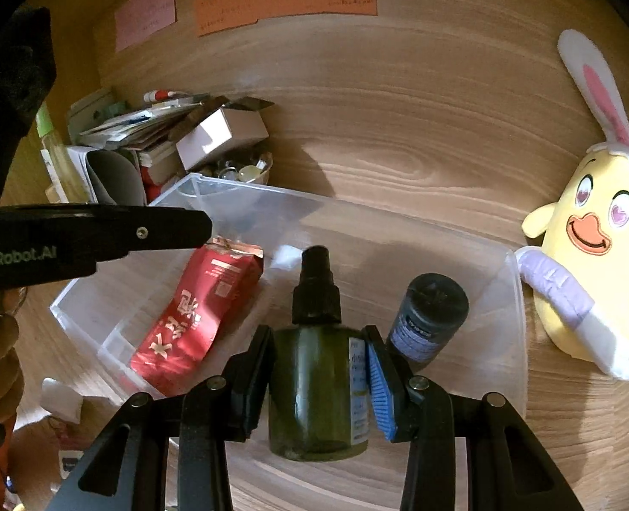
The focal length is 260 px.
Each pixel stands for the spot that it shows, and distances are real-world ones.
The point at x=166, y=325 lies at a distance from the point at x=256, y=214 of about 11.2 centimetres.
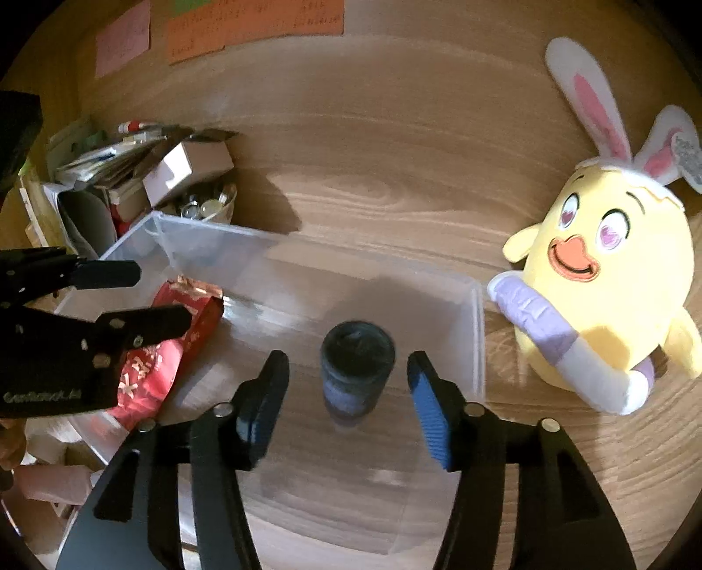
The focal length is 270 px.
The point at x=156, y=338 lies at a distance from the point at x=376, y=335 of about 10.4 centimetres.
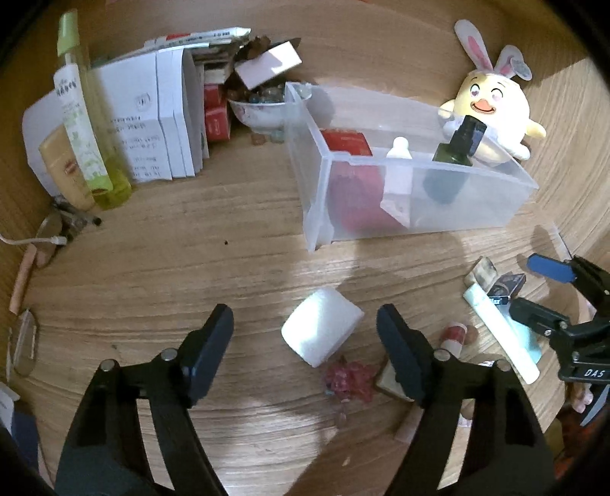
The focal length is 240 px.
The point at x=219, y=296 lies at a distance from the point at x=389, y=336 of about 10.4 centimetres.
